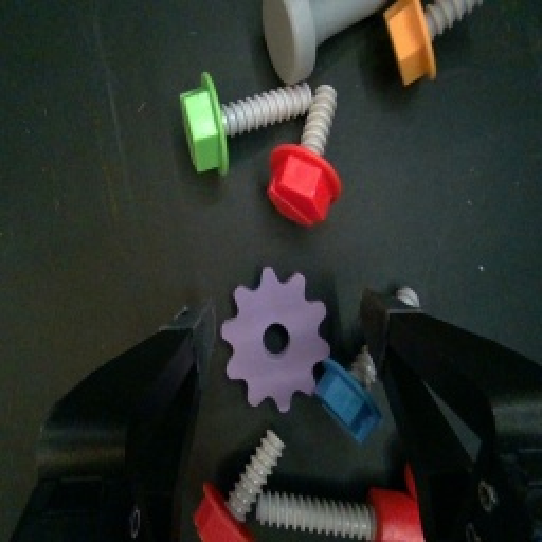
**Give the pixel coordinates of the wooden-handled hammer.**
Wooden-handled hammer not found

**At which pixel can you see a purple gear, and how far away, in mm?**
(274, 337), 163 mm

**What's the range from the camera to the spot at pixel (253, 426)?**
162 mm

